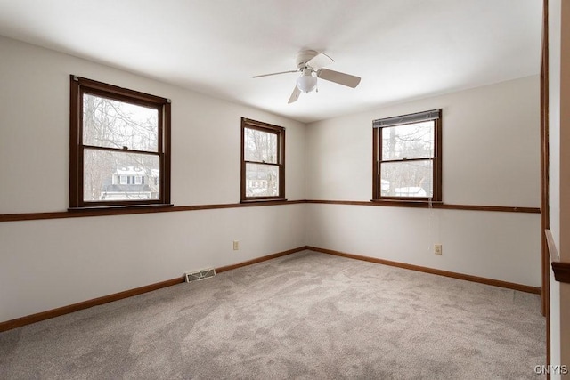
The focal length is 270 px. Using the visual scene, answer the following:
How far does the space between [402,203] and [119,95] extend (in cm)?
376

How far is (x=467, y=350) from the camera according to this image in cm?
195

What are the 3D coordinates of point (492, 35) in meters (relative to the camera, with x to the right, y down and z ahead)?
(1.65, -1.23, 2.19)

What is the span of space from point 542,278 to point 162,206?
3833 mm

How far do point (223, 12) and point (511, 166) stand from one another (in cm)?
338

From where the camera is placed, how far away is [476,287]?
319cm

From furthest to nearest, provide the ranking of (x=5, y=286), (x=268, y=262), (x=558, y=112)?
(x=268, y=262) > (x=5, y=286) > (x=558, y=112)

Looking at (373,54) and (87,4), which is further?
(373,54)

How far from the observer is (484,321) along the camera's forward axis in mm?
2352

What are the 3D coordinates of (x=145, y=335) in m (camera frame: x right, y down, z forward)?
(-1.08, 1.14, 2.14)

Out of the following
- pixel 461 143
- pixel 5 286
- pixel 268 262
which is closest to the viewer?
pixel 5 286

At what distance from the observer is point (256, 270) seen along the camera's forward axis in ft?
12.7

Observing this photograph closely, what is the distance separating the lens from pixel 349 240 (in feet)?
15.0

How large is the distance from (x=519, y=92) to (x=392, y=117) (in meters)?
1.42

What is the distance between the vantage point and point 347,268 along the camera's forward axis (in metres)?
3.93

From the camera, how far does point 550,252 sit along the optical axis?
1095 millimetres

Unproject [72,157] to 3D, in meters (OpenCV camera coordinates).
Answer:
(-1.98, -0.30, 2.56)

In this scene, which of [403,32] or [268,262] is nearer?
[403,32]

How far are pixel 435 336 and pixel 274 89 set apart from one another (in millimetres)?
3000

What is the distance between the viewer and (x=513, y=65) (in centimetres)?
275

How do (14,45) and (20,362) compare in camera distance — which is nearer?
(20,362)

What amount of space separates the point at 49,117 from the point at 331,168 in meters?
3.76

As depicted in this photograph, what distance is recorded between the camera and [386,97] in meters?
3.73
